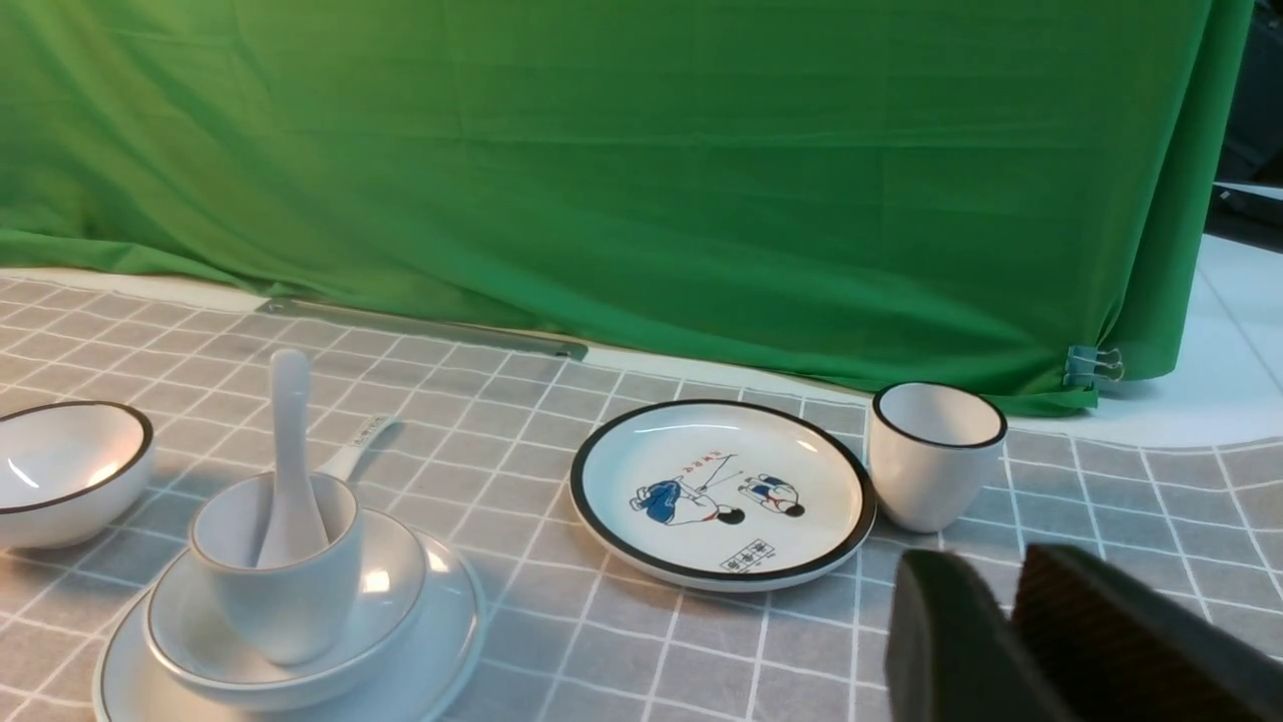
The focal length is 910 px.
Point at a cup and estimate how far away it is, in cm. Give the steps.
Position in the image: (937, 434)
Endpoints: (928, 532), (942, 385)
Size in pixels = sqrt((942 - 928)^2 + (532 - 385)^2) = 148 px
Real size: about 9.2 cm
Depth = focal length * real size / size in pixels = 910 * 9.2 / 148 = 56.6 cm
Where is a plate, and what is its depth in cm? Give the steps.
Position in the image: (719, 492)
Endpoints: (572, 487), (875, 504)
Size in pixels = sqrt((875 - 572)^2 + (504 - 487)^2) = 303 px
Real size: about 18.7 cm
Depth = focal length * real size / size in pixels = 910 * 18.7 / 303 = 56.2 cm
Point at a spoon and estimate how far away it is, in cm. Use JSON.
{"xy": [296, 537], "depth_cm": 41.1}
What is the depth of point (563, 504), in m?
0.583
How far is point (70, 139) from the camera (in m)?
0.838
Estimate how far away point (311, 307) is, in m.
0.809
